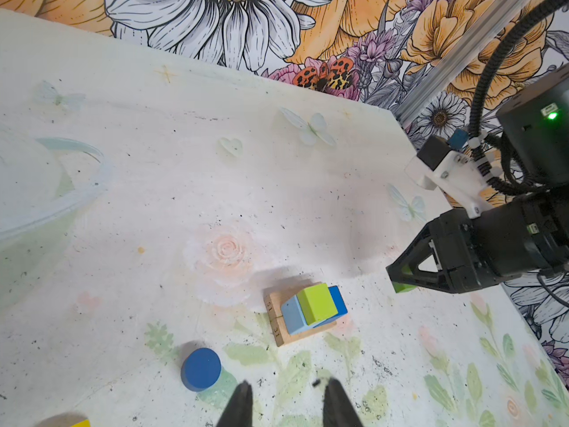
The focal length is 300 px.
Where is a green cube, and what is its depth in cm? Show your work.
Location: (316, 301)
Endpoints: (301, 310), (331, 297)
Apparent size = sqrt((331 - 301)^2 + (310 - 297)^2) = 33 px
Actual size: about 3.3 cm
Distance from the camera = focal length * actual size / apparent size = 300 * 3.3 / 33 = 30.0 cm
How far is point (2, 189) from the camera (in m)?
0.252
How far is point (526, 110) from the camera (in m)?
0.192
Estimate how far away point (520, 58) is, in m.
0.638
